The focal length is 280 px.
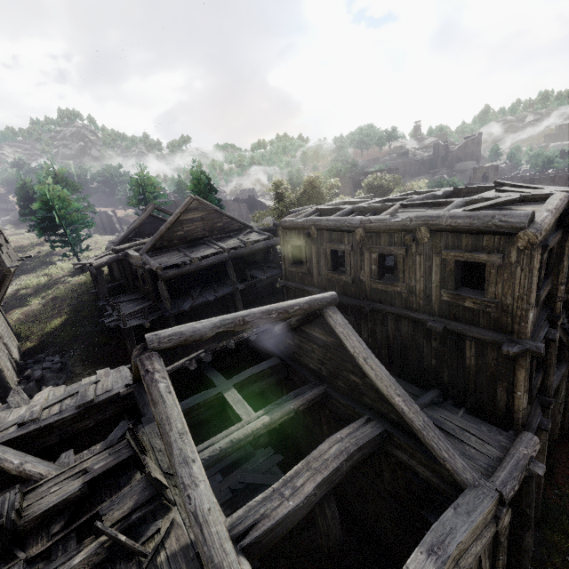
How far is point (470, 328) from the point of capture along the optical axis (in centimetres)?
754

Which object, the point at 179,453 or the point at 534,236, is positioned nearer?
the point at 179,453

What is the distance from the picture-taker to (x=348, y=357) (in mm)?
7773

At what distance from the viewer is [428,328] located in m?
8.53

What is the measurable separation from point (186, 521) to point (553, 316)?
33.0ft

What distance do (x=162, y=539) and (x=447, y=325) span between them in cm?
805

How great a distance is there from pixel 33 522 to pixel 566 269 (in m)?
13.2

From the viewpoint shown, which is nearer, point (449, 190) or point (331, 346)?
point (331, 346)

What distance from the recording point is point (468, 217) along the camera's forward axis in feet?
22.7

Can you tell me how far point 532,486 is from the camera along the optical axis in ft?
22.7

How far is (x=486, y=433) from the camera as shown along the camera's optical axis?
7008mm

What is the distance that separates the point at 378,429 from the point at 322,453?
5.04ft

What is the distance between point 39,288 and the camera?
91.0 ft

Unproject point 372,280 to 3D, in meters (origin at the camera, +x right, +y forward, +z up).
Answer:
(2.97, 9.64, 0.14)

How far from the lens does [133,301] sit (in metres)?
19.6

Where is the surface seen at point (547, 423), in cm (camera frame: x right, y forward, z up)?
(715, 775, -379)

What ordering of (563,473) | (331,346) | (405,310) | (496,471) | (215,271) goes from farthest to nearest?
(215,271), (563,473), (405,310), (331,346), (496,471)

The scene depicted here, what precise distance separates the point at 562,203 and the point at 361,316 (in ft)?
20.2

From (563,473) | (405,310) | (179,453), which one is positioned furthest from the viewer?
(563,473)

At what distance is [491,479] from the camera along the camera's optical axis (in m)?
5.60

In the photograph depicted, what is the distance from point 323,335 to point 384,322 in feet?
8.56

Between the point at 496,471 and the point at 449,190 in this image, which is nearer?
the point at 496,471

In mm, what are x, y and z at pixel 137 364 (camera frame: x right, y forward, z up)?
(-2970, 5742, -1606)
